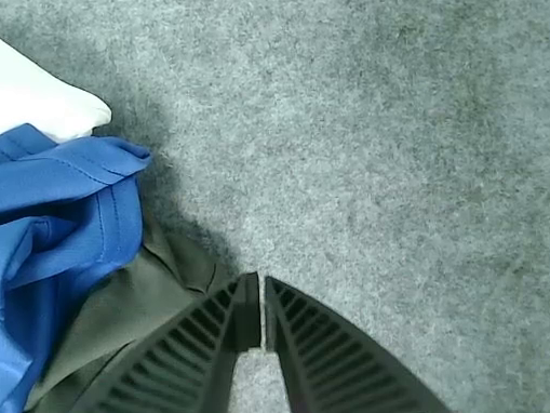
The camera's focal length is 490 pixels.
direct distance the surface at (366, 51)–the surface at (238, 105): 7.1 centimetres
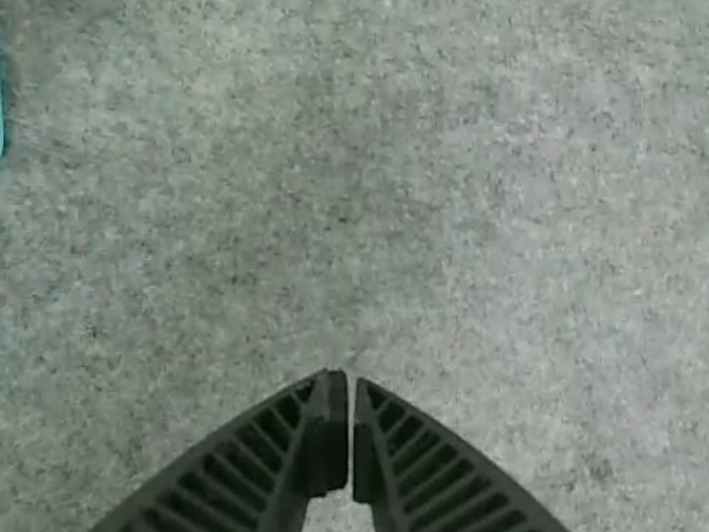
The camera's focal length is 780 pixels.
direct distance the surface at (591, 253)–the surface at (297, 357): 16.6 centimetres
